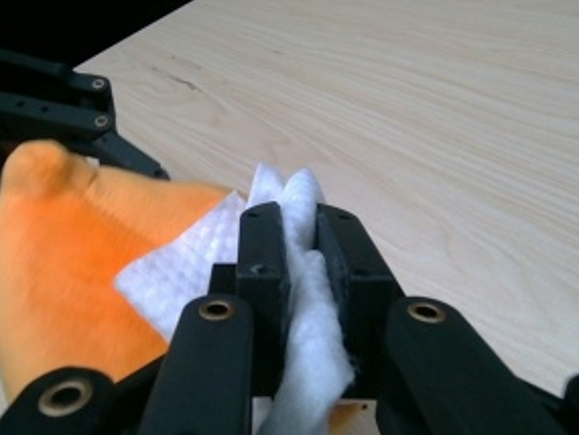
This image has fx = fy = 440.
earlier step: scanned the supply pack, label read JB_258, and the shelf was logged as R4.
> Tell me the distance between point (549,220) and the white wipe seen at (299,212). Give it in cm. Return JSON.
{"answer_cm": 16.8}
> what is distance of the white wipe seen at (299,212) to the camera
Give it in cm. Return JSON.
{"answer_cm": 12.1}
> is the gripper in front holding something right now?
yes, it is
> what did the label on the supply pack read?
JB_258
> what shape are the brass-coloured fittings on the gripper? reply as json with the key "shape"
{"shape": "round"}
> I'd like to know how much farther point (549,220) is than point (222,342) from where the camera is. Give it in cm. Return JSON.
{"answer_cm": 16.9}
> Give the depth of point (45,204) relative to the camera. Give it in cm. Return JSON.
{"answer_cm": 12.0}
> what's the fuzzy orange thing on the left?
a plush toy
